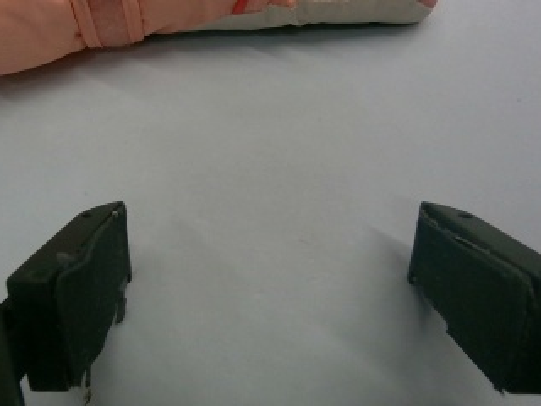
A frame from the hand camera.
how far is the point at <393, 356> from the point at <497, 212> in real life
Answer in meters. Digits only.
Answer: 0.062
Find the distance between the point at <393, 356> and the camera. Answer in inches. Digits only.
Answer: 4.1
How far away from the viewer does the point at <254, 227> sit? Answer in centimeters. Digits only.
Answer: 11.6
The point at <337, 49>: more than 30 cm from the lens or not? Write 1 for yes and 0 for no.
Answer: 0
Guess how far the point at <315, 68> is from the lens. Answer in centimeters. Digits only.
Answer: 15.2
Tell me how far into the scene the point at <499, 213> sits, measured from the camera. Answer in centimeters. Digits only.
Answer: 12.9
